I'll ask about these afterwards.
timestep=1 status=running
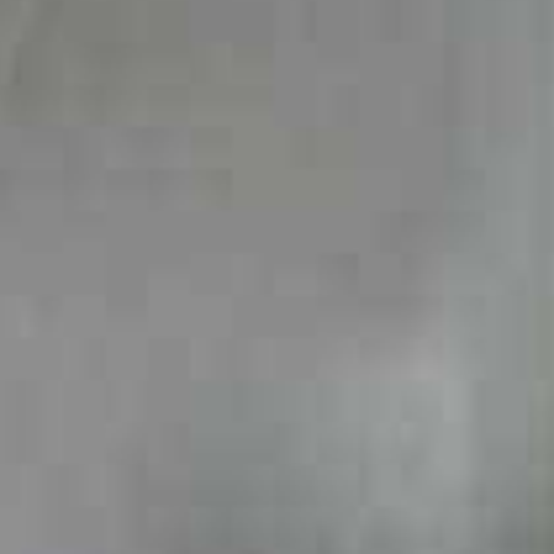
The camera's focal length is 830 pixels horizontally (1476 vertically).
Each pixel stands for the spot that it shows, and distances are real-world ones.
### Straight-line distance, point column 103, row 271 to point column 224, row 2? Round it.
Roughly 3cm.

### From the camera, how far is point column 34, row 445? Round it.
Roughly 11cm.

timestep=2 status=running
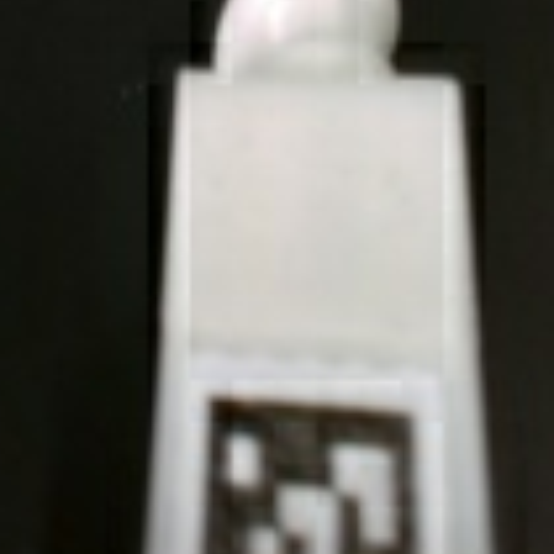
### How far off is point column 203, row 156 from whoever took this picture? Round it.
Roughly 8cm.

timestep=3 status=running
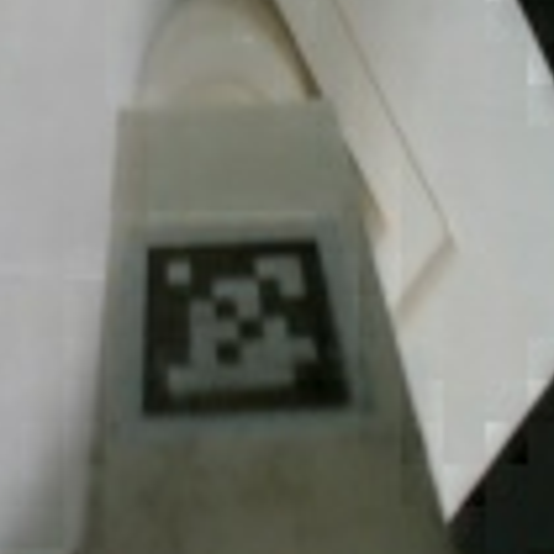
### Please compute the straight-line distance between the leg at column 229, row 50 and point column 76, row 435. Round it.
Roughly 6cm.

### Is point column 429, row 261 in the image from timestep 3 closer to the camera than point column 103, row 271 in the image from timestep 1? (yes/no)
No.

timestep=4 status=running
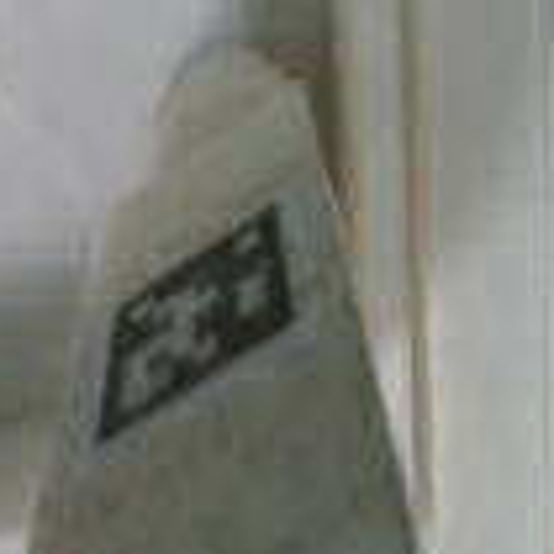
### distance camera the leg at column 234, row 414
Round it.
Roughly 7cm.

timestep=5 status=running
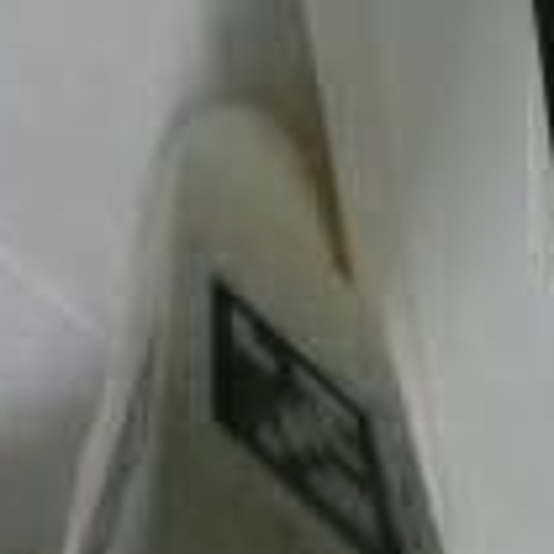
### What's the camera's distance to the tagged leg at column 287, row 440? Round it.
Roughly 8cm.

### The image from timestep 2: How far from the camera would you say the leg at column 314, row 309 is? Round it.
Roughly 7cm.

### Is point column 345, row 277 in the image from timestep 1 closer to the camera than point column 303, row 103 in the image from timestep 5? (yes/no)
Yes.

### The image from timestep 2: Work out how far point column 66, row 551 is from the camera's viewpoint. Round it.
Roughly 10cm.

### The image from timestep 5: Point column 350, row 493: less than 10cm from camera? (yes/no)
Yes.

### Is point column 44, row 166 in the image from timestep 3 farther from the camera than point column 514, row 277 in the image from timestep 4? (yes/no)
Yes.

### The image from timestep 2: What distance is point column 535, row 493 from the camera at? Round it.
Roughly 11cm.

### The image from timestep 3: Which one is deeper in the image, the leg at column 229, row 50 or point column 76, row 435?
Point column 76, row 435.

